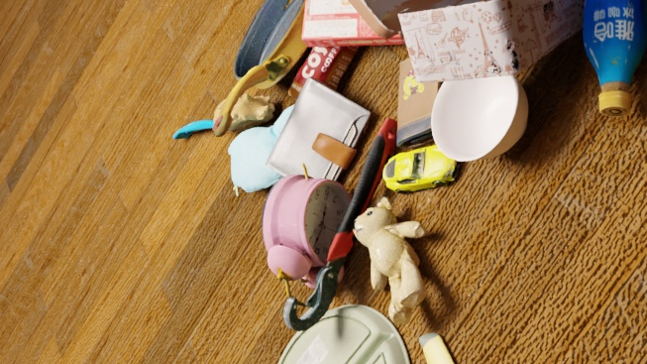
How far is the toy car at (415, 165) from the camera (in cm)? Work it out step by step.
Opposite edges: (382, 179), (456, 162)
True span across the view ≈ 8.8 cm
Span in the image = √((456 - 382)² + (179 - 162)²) = 76 px
Focal length ≈ 910 px
Depth = focal length · true span / span in the image = 910 · 8.8 / 76 = 105.4 cm
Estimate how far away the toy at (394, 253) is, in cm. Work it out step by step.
Opposite edges: (368, 207), (407, 320)
True span across the view ≈ 13.3 cm
Span in the image = √((407 - 368)² + (320 - 207)²) = 120 px
Depth = focal length · true span / span in the image = 910 · 13.3 / 120 = 100.9 cm
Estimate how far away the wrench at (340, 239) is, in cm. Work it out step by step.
Opposite edges: (395, 130), (289, 328)
True span across the view ≈ 26.2 cm
Span in the image = √((395 - 289)² + (328 - 130)²) = 225 px
Depth = focal length · true span / span in the image = 910 · 26.2 / 225 = 106.0 cm
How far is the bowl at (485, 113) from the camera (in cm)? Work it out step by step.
Opposite edges: (430, 117), (528, 117)
True span across the view ≈ 10.4 cm
Span in the image = 528 - 430 = 98 px
Depth = focal length · true span / span in the image = 910 · 10.4 / 98 = 96.6 cm
